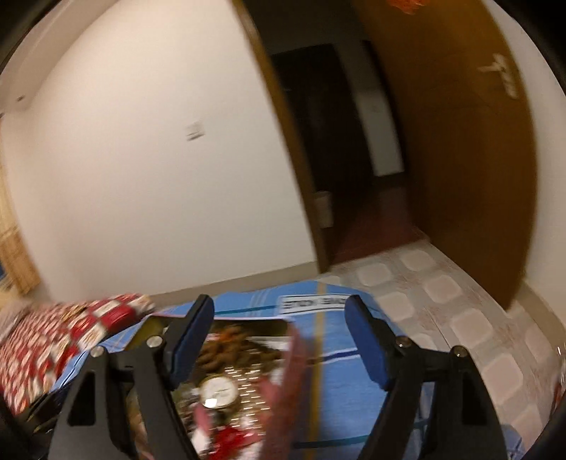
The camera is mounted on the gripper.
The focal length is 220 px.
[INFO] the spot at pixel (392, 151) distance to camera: 2.4 m
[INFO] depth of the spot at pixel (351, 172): 2.6 m
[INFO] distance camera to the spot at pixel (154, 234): 1.3 m
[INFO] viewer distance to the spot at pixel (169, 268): 1.4 m
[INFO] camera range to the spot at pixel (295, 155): 1.1 m
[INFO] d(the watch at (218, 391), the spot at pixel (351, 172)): 2.8 m
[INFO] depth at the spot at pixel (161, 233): 1.3 m
